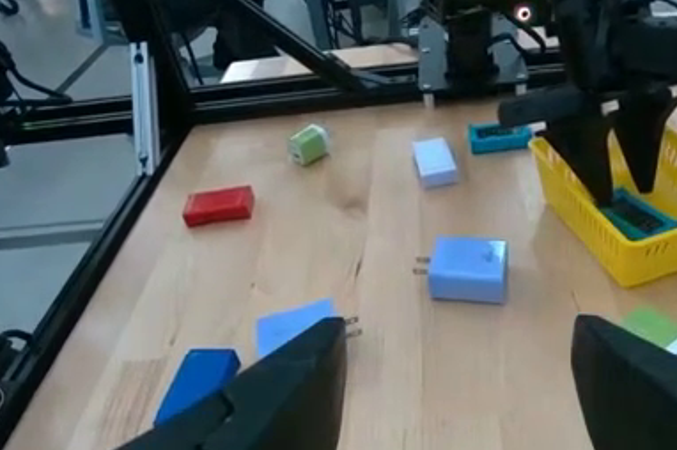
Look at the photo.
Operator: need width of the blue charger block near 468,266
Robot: Roughly 5.5 centimetres.
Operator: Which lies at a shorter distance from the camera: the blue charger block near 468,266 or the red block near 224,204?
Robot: The blue charger block.
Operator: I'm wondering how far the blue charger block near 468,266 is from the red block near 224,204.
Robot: Roughly 25.6 centimetres.
